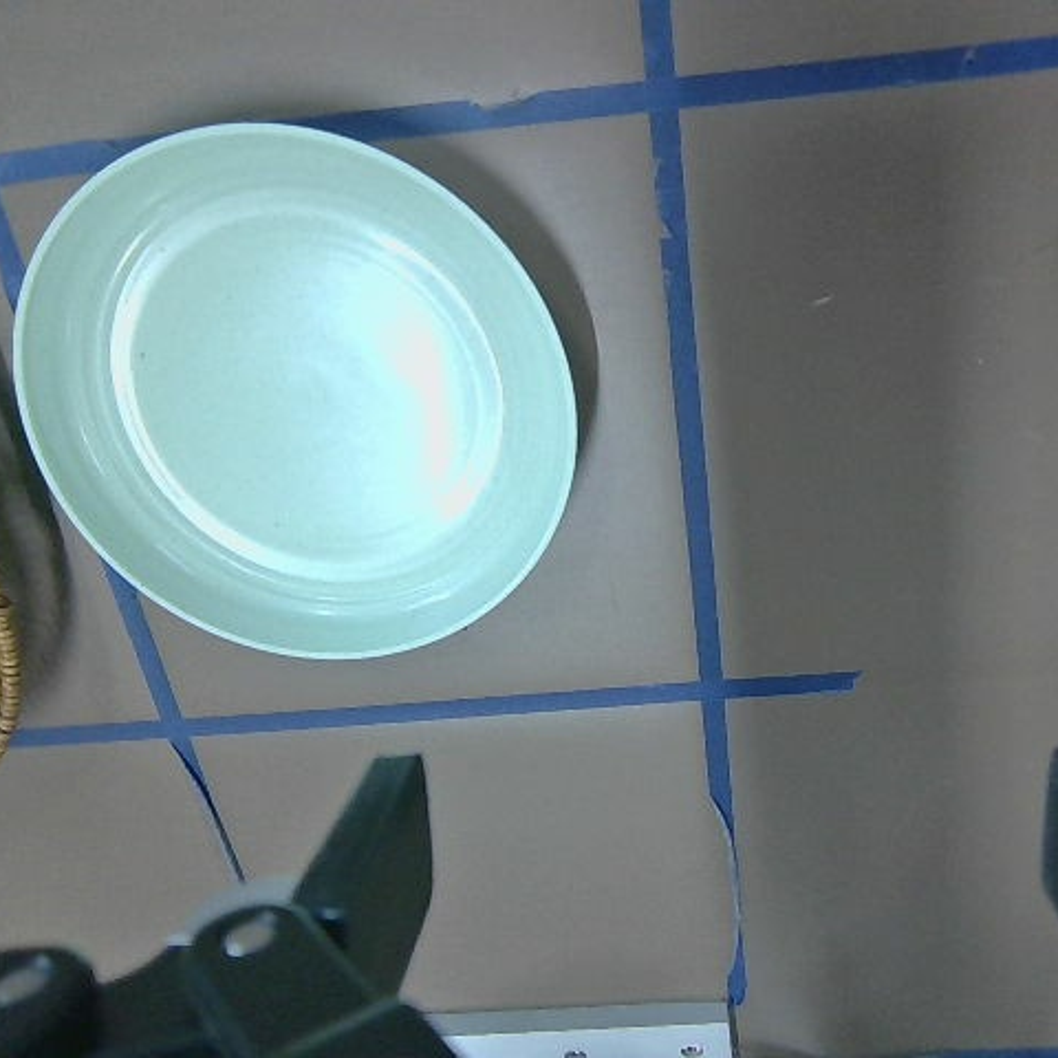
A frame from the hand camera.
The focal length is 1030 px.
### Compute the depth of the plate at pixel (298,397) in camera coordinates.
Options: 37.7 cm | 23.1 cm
37.7 cm

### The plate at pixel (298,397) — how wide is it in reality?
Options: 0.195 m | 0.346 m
0.195 m

